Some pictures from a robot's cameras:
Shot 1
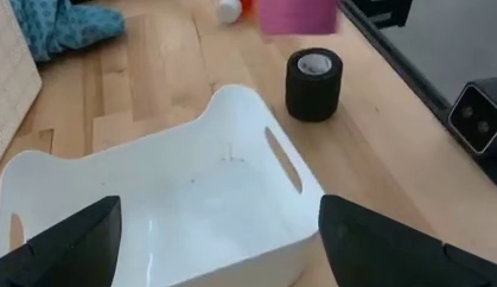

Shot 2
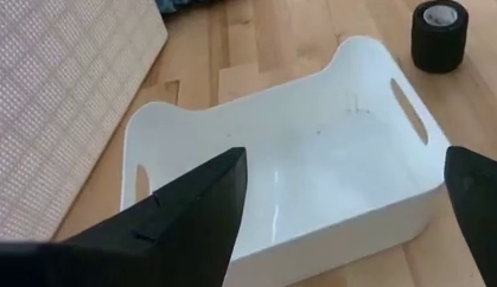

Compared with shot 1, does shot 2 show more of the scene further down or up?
down

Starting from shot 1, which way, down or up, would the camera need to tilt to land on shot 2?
down

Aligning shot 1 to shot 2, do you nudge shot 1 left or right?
right

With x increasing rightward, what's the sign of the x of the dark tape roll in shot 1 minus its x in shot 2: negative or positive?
negative

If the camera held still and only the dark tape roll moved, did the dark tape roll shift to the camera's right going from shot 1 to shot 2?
yes

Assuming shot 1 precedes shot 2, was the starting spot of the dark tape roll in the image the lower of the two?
yes

